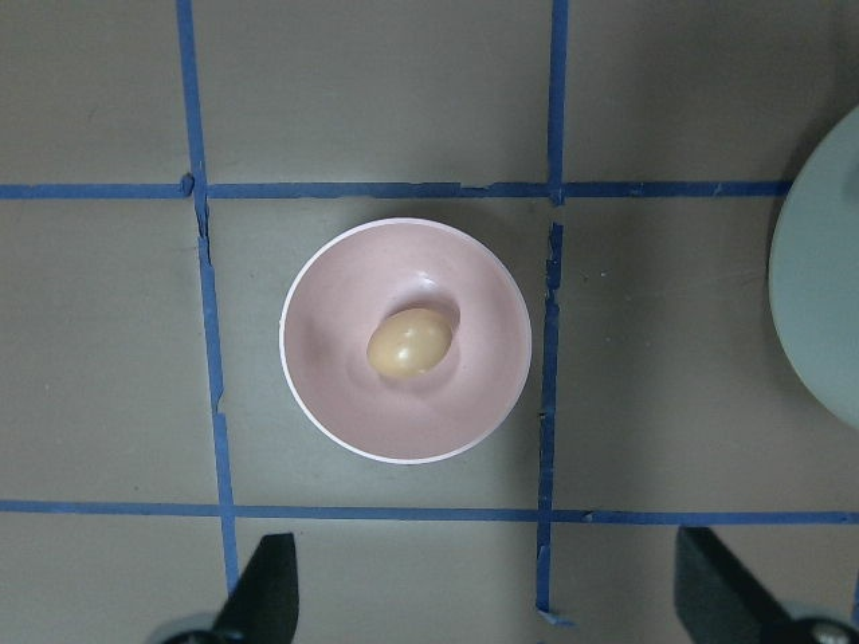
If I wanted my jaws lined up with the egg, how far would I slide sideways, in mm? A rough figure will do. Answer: 28 mm left
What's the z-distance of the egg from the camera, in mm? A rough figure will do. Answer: 399 mm
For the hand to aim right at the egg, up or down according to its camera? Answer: up
